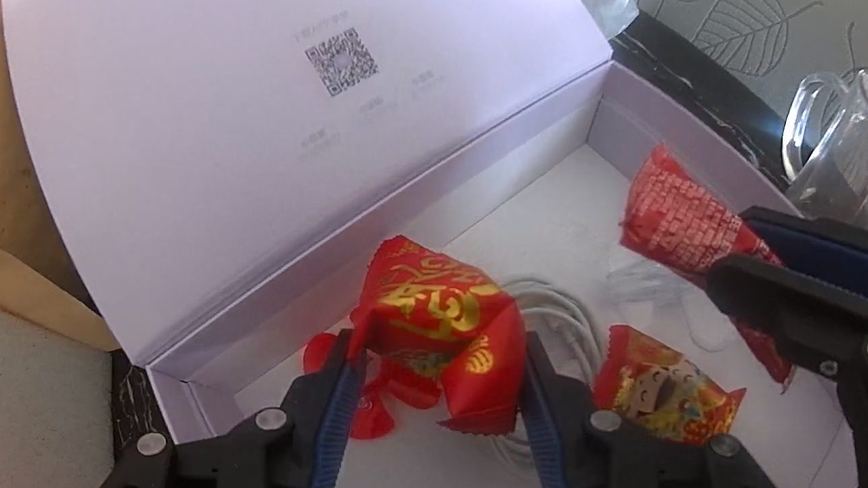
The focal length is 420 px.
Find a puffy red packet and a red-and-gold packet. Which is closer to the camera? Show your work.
Puffy red packet: at (444, 329), depth ≈ 9.7 cm
Red-and-gold packet: at (644, 380), depth ≈ 12.0 cm
Depths: 9.7 < 12.0
Closer: puffy red packet
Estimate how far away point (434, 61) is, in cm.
13.6
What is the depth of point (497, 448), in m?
0.14
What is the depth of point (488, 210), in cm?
18.6
